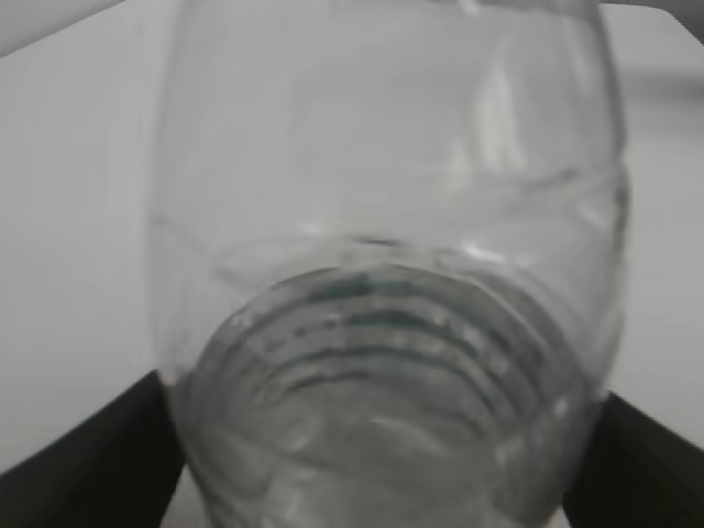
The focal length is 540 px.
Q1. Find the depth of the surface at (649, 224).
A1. It's 0.262 meters away.

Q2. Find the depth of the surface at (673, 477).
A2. It's 0.075 meters away.

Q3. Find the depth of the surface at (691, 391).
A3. It's 0.186 meters away.

